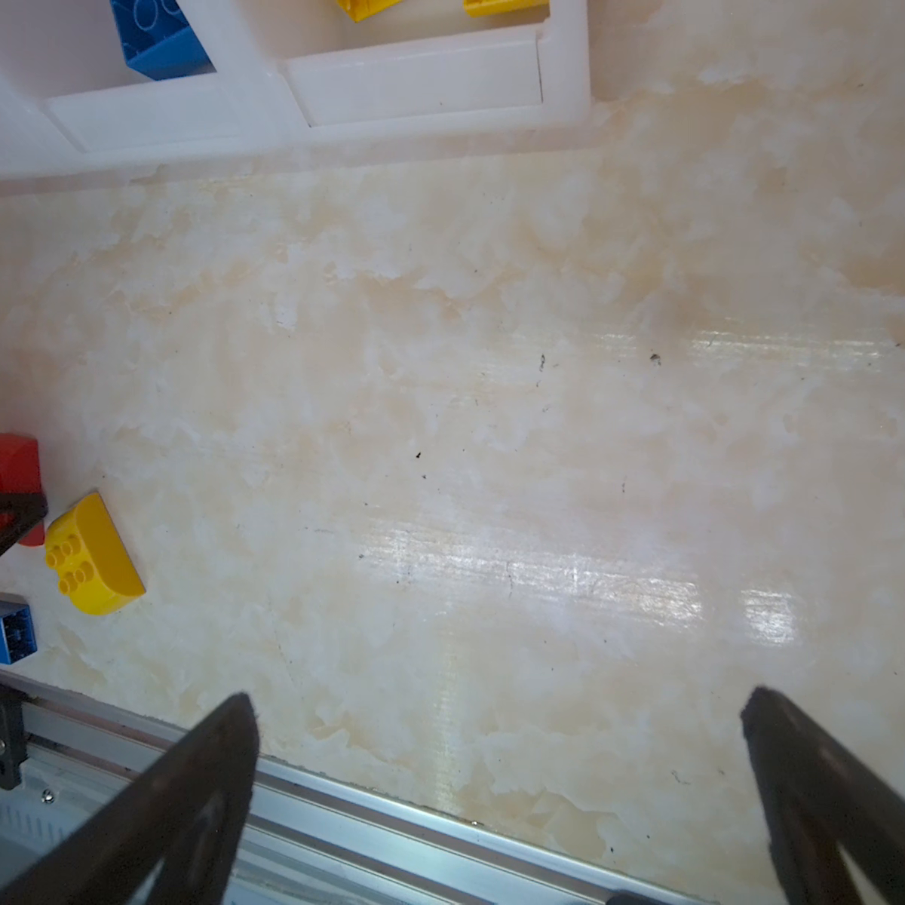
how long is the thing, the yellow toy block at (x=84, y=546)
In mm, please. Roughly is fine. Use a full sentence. The physical length of the yellow toy block at (x=84, y=546) comes to roughly 59mm.
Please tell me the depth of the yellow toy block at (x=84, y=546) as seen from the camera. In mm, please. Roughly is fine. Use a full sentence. The yellow toy block at (x=84, y=546) is at a depth of 287mm.
